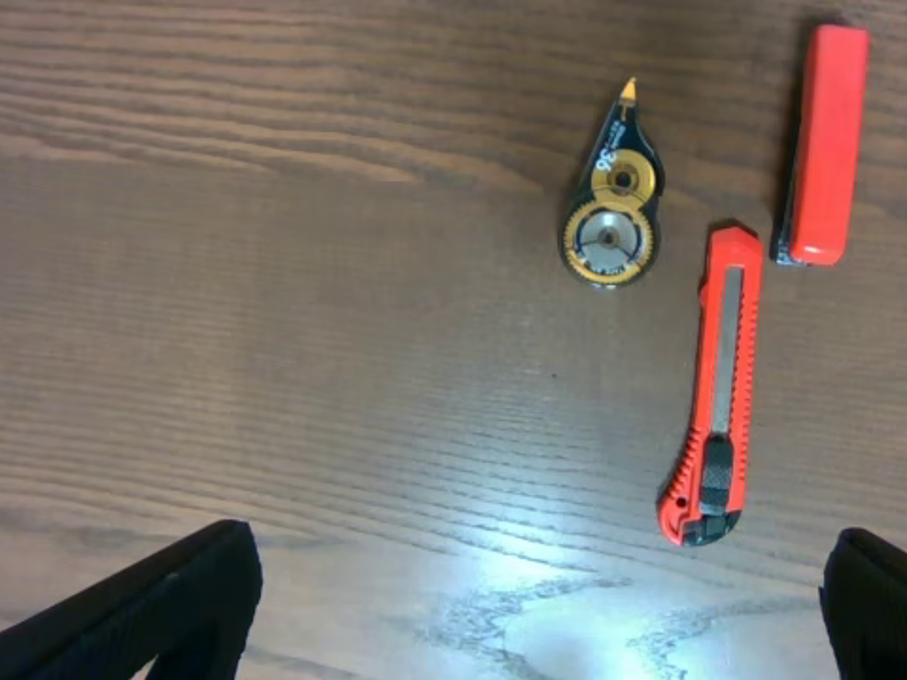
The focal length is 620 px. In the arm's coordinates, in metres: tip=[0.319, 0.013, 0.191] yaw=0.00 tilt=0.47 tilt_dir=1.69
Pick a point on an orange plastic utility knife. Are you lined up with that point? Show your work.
Orange plastic utility knife: pixel (707, 488)
Where the gripper would land: (562, 415)
Error right in the picture ≈ 0.067 m
Error up in the picture ≈ -0.031 m
Picture right, in the arm's axes = (cos(yaw), sin(yaw)) = (cos(0.00), sin(0.00)) = (1.000, 0.000)
Picture up, in the arm's axes = (-sin(yaw), cos(yaw)) = (0.000, 1.000)
Move = error right · picture right + error up · picture up = 0.067 · (1.000, 0.000) + (-0.031) · (0.000, 1.000) = (0.067, -0.031) m
New position = tip + move = (0.319, 0.013) + (0.067, -0.031) = (0.386, -0.018) m
Distance to move = √(0.067² + (-0.031)²) = 0.074 m
Lined up (within 0.02 m)? 0.074 ≥ 0.02, so no
